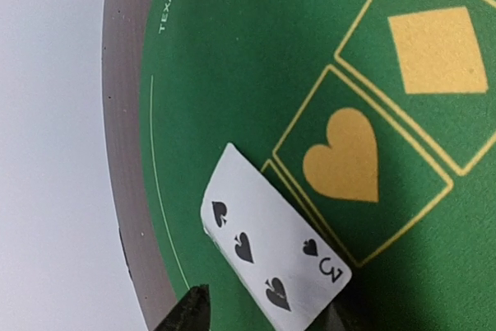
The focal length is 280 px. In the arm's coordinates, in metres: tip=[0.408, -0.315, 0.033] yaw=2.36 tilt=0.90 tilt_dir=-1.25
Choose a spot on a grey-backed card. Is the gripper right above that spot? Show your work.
Grey-backed card: pixel (293, 275)
Going straight down, the gripper lands at: (291, 288)
Error right in the image ≈ 0.000 m
Error up in the image ≈ 0.006 m
Image right, in the arm's axes = (cos(yaw), sin(yaw)) = (cos(2.36), sin(2.36)) = (-0.710, 0.704)
Image up, in the arm's axes = (-sin(yaw), cos(yaw)) = (-0.704, -0.710)
Move = error right * image right + error up * image up = 0.000 * (-0.710, 0.704) + 0.006 * (-0.704, -0.710) = (-0.004, -0.004) m
Target = tip + move = (0.408, -0.315) + (-0.004, -0.004) = (0.404, -0.319) m
Length of the move = sqrt((-0.004)^2 + (-0.004)^2) = 0.006 m
Lined up (within 0.02 m)? 0.006 < 0.02, so yes
